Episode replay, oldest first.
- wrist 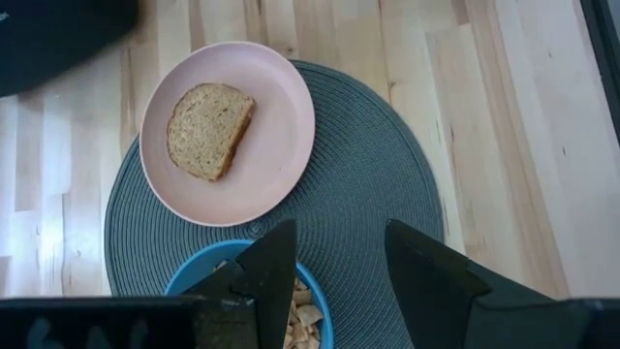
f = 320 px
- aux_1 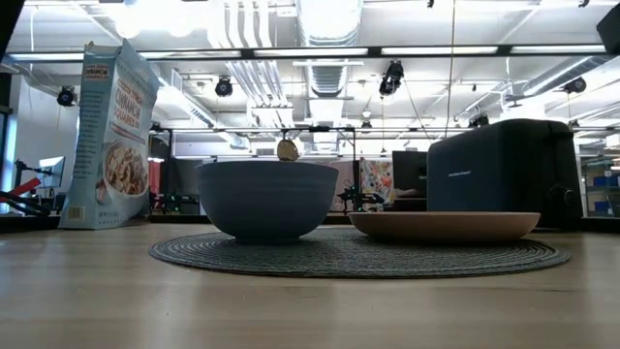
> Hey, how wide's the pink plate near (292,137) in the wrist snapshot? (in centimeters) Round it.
19 centimeters
